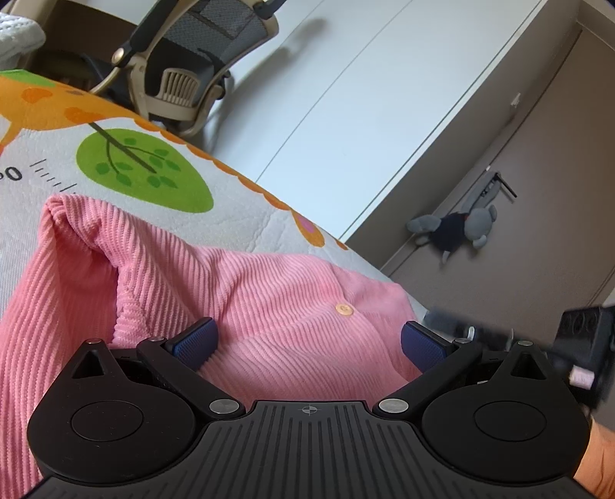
[request] Depth estimate for the pink ribbed garment at pixel (269, 299), please.
[reply] 159 mm
[request] Depth estimate for the beige office chair at pixel (185, 77), please.
[reply] 755 mm
[request] Depth estimate for the grey stuffed toy at pixel (454, 230), please.
[reply] 968 mm
[request] Depth estimate for the printed bedspread at pixel (238, 215), please.
[reply] 291 mm
[request] Depth estimate for the spot at pixel (476, 297), please.
[reply] 1004 mm
[request] Depth estimate for the spot at pixel (547, 196), please.
[reply] 844 mm
[request] Distance of the spot at pixel (442, 385) from the lens?
[reply] 67 mm
